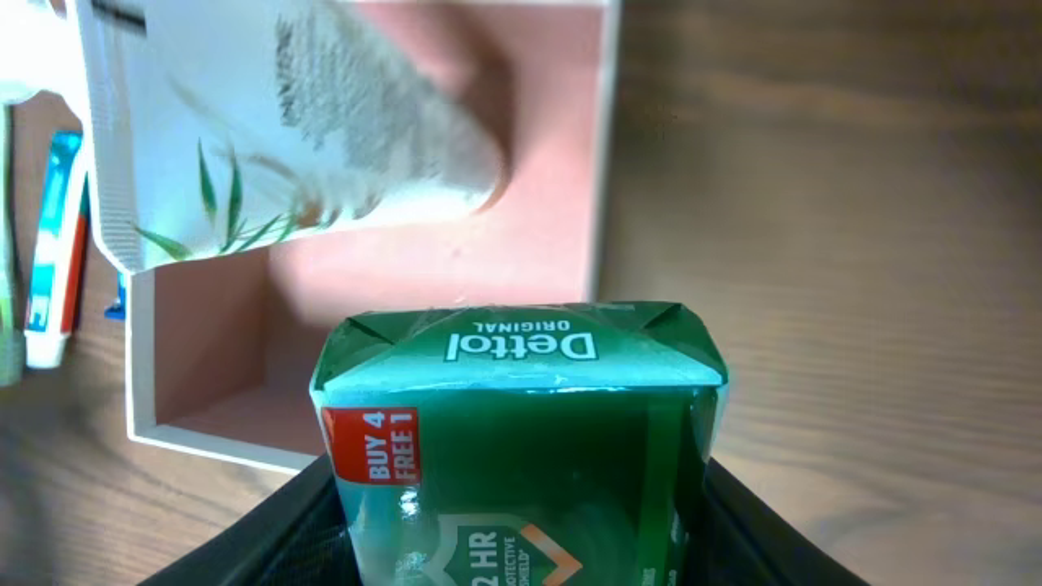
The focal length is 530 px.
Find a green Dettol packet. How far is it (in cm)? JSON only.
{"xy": [521, 425], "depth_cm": 6.5}
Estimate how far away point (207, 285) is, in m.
0.259
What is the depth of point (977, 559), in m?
0.254
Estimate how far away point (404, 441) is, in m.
0.066
